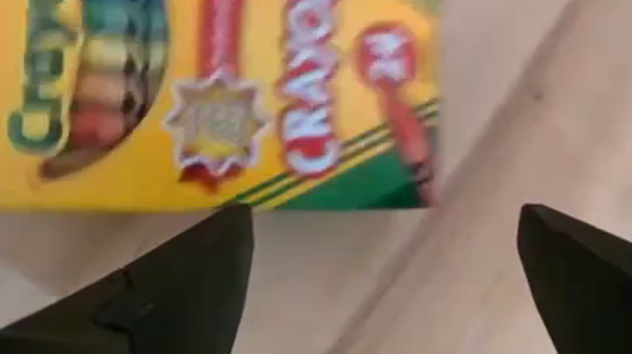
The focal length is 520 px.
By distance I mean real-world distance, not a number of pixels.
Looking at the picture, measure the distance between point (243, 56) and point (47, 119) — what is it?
0.040 meters

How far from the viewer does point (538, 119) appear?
160mm

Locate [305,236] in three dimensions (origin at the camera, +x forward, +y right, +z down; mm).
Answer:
(144, -3, 16)

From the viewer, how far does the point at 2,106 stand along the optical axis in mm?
101

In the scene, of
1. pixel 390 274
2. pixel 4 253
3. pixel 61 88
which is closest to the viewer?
pixel 61 88

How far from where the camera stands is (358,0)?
0.379ft

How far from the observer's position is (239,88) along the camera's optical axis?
0.111m

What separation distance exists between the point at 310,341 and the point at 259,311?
0.017m

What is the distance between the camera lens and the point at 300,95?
114 millimetres

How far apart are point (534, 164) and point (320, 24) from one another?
0.288 feet

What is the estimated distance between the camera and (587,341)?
82 mm

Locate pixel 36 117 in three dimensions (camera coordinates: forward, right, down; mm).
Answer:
(103, -54, -12)

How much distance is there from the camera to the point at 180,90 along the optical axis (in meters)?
0.108

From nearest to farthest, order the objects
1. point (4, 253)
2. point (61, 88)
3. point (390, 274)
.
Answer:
point (61, 88), point (4, 253), point (390, 274)

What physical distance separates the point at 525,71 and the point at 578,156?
0.109 feet

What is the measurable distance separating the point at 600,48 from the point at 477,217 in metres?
0.071

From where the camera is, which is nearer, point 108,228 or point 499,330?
point 108,228

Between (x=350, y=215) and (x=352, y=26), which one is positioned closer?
(x=352, y=26)

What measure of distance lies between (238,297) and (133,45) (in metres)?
0.054

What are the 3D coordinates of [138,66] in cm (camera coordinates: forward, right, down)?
(10.6, -3.6, -2.3)

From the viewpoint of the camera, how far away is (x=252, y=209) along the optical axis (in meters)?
0.113

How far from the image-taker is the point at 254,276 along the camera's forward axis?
0.464ft

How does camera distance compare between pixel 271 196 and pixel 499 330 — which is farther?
pixel 499 330
